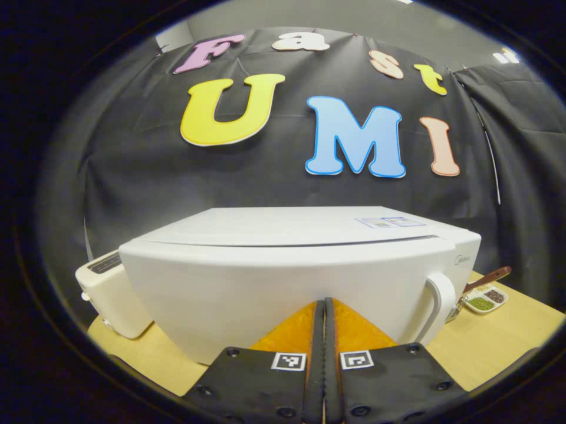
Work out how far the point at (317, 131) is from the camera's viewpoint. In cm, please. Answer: approximately 52.7 cm
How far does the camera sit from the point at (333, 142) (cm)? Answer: approximately 53.3 cm
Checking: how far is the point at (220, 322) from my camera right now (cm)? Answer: approximately 14.9 cm
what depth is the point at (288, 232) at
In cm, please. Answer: approximately 20.0 cm
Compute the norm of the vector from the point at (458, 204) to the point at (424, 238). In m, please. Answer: approximately 0.682 m
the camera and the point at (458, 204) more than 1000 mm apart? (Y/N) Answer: N
